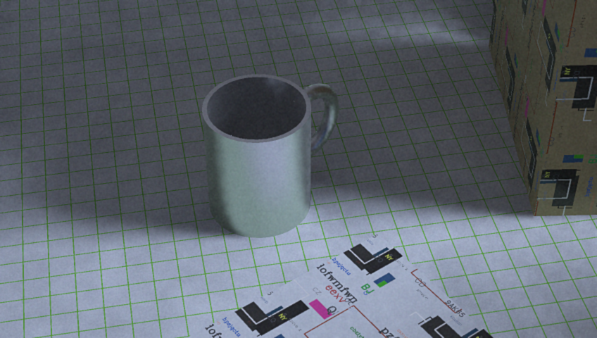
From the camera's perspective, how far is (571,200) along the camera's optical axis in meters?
0.742

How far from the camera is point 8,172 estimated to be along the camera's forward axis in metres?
0.786

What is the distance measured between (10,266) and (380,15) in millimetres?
373

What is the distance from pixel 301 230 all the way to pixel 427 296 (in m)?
0.097

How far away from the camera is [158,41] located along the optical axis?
0.900m

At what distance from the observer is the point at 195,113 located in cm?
83.4

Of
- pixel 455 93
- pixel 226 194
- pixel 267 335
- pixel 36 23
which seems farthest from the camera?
pixel 36 23

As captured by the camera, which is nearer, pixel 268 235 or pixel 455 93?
pixel 268 235

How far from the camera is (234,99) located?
2.425ft

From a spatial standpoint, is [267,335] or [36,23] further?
[36,23]

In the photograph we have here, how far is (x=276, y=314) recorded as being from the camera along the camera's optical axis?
0.689m

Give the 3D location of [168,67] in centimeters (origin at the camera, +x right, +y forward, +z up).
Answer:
(-10.0, 87.4, 7.8)

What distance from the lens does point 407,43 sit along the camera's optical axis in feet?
2.945

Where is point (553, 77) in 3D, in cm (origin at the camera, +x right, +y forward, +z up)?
(15.5, 68.9, 5.5)

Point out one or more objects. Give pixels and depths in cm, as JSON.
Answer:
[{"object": "mug", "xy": [265, 169], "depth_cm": 69.9}]

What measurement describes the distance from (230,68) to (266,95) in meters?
0.139

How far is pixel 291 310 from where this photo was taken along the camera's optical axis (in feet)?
2.270

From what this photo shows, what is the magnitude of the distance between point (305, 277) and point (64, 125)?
0.753 feet
